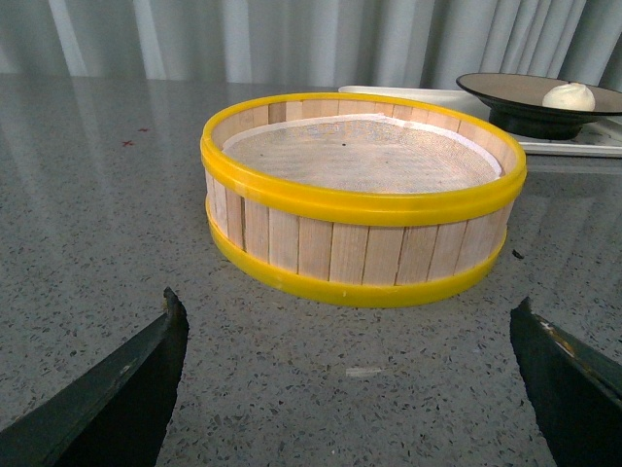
Estimate how far the spot at pixel (x=197, y=220) lies from the spot at pixel (x=166, y=235) in the physical scene. Use millimetres. Reply in plain English.
That's roughly 27 mm.
In this photo, does the spot at pixel (x=166, y=235) lie less than 200 mm from the point the shot was taken from? Answer yes or no.
no
please estimate depth for the spot at pixel (x=422, y=281)
Use millimetres. Reply in plain English.
208 mm or so.
Under 200 mm from the camera, the spot at pixel (x=197, y=220)? Answer yes or no.
no
How far away from the viewer does the spot at pixel (x=398, y=50) sit? Use millimetres. Reply in plain English.
Estimated at 677 mm.
I'd like the distance from the camera to the spot at pixel (x=598, y=169). Use millimetres. Reply in plain English.
The spot at pixel (x=598, y=169) sits about 416 mm away.
Tell me the distance from the camera to the spot at pixel (x=374, y=178). Use millimetres. Reply in plain English.
It's about 294 mm away.
